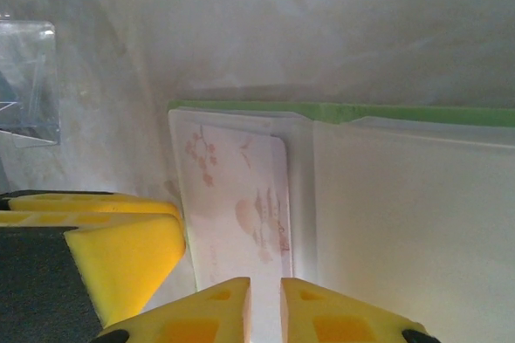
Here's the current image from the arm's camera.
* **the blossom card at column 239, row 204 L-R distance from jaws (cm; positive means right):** -1
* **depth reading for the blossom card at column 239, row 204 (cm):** 12
